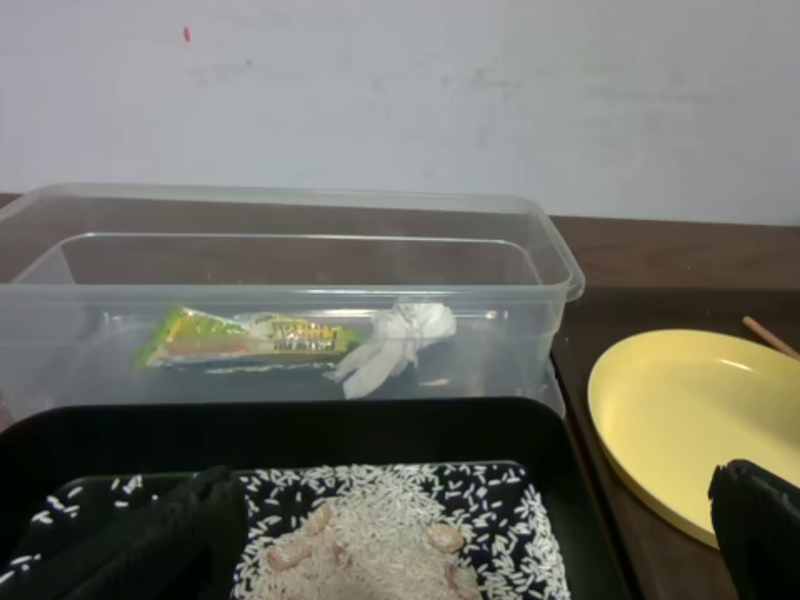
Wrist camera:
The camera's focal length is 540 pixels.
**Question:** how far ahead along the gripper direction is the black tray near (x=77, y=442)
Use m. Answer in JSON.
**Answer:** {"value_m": 0.133}

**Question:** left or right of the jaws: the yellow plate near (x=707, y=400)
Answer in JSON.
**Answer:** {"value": "right"}

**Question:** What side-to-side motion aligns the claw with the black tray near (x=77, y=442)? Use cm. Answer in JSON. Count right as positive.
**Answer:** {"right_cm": -19.4}

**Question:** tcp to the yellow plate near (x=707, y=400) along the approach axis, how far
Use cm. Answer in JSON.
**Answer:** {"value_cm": 22.4}

